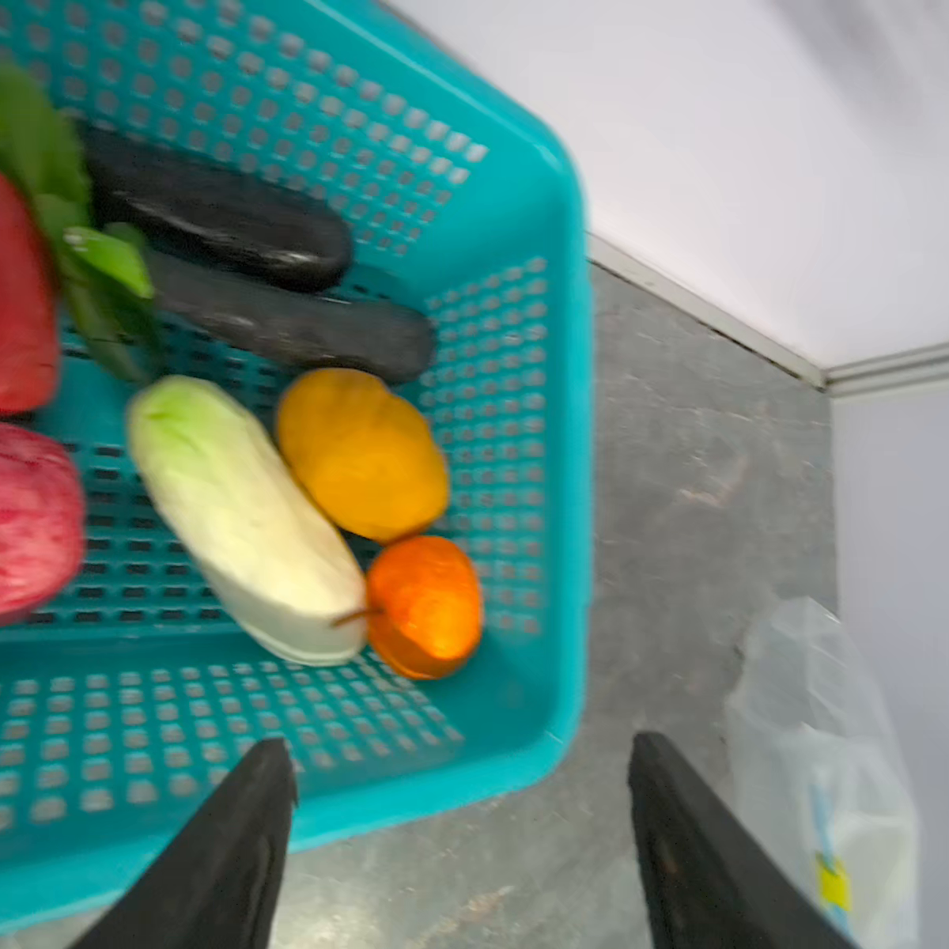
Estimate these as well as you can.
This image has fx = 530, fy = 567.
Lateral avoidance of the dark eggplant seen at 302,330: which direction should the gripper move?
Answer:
Right.
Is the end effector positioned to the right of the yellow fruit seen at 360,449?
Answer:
Yes.
